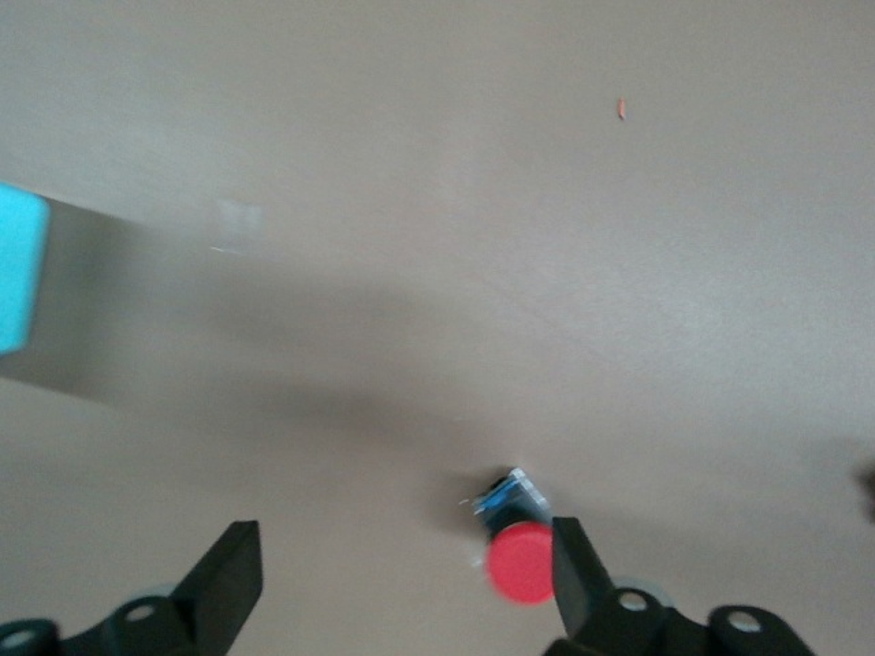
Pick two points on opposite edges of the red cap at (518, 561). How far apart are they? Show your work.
True span: about 3.7 cm
Endpoints: (518, 524), (520, 603)
Span in the image = sqrt((520 - 518)^2 + (603 - 524)^2) = 79 px
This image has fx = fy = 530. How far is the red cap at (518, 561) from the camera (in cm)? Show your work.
Depth = focal length * true span / span in the image = 530 * 3.7 / 79 = 24.8 cm
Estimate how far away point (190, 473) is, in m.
0.323
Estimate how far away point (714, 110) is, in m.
0.292
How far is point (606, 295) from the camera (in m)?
0.304
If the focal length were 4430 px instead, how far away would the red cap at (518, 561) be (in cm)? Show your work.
Depth = focal length * true span / span in the image = 4430 * 3.7 / 79 = 207.5 cm
